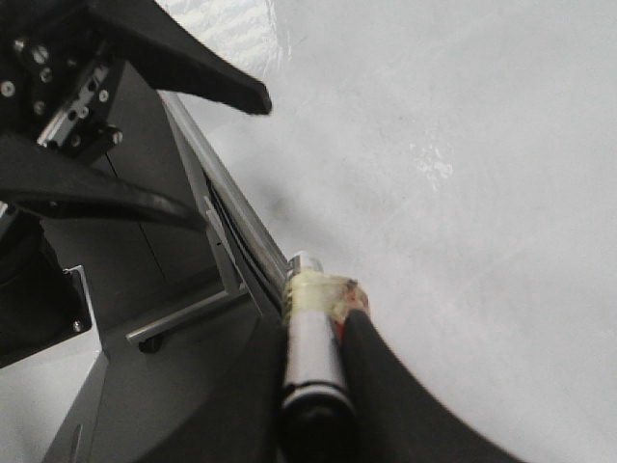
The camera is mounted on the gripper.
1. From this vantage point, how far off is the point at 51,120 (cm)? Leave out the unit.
19
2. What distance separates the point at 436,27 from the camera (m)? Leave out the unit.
0.29
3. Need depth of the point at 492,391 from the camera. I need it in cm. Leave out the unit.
23
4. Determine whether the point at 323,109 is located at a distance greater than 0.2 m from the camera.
Yes.
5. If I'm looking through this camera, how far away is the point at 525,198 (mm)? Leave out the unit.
230
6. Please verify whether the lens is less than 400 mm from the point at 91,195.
Yes.
